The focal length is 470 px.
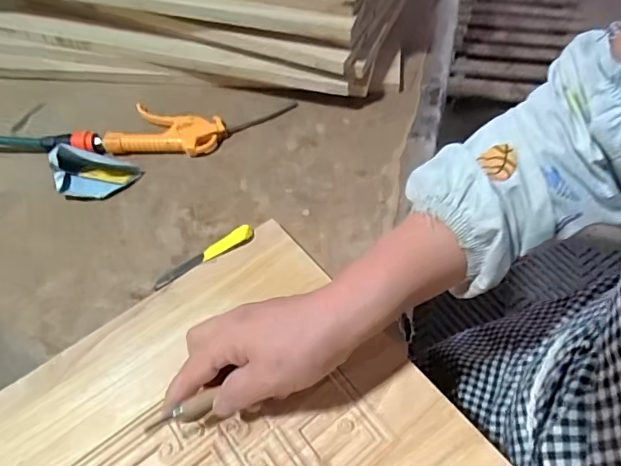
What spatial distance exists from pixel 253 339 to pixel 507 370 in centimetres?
29.0

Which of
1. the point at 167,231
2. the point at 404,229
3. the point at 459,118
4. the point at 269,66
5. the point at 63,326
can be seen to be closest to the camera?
the point at 404,229

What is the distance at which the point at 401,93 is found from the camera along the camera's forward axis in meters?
0.588

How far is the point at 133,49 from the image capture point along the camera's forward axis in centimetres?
60.2

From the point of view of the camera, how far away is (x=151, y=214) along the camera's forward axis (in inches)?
19.84

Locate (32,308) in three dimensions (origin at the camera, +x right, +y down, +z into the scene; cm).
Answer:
(-25.7, 7.0, 45.1)

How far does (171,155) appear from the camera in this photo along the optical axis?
0.551 meters

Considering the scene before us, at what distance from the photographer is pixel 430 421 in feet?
1.130

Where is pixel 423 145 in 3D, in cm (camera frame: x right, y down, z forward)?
(13.0, -10.1, 53.6)

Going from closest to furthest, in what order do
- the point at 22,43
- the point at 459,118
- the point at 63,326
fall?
the point at 63,326
the point at 22,43
the point at 459,118

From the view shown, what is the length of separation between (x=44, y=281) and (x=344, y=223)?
296mm

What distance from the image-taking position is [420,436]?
338mm

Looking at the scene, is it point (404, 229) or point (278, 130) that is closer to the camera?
point (404, 229)

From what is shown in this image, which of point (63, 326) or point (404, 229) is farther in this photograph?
point (63, 326)

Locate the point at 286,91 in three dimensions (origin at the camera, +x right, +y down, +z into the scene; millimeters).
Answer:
(-30, -177, 590)

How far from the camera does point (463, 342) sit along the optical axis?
1.726 ft

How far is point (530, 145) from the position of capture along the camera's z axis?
29.9cm

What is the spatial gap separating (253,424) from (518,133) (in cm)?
28.3

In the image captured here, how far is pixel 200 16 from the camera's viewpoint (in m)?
0.545

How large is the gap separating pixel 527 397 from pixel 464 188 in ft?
0.555

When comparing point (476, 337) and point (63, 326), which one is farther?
point (476, 337)

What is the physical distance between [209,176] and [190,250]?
102 millimetres

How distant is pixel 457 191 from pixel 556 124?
7.7 cm
